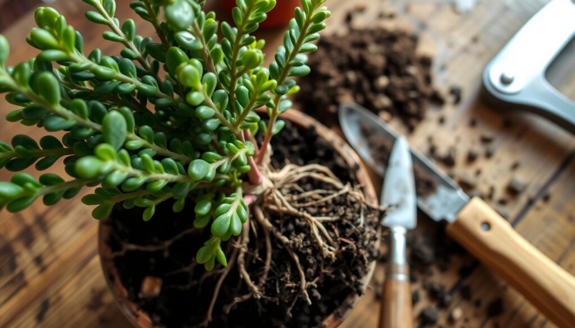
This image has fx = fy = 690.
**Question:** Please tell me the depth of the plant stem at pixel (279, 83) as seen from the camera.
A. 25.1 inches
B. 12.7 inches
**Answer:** B. 12.7 inches

